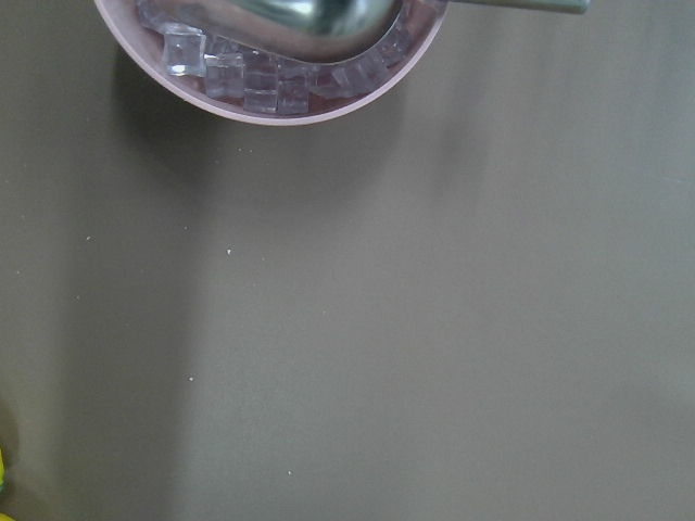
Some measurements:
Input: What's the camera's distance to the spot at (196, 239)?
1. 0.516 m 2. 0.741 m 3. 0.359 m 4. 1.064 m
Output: 3
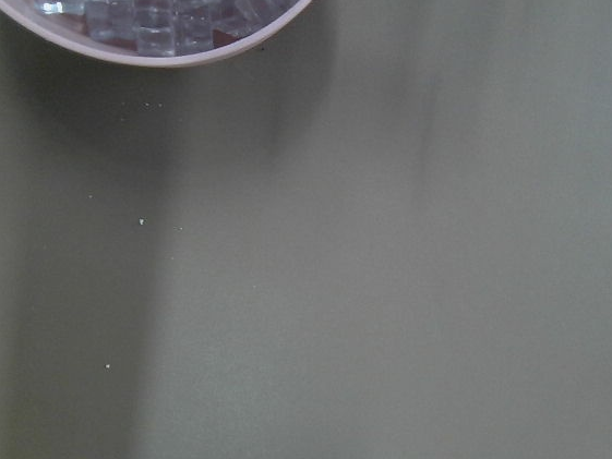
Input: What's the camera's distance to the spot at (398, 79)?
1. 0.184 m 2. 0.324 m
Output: 2
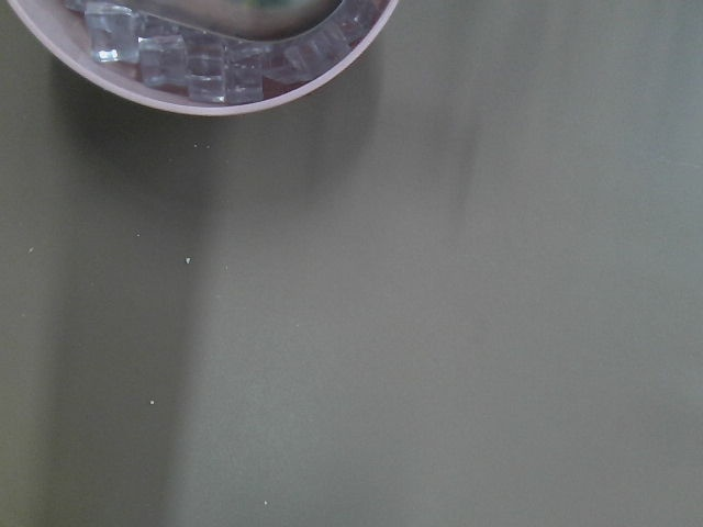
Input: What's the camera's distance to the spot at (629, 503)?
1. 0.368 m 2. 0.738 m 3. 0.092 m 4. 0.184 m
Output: 1
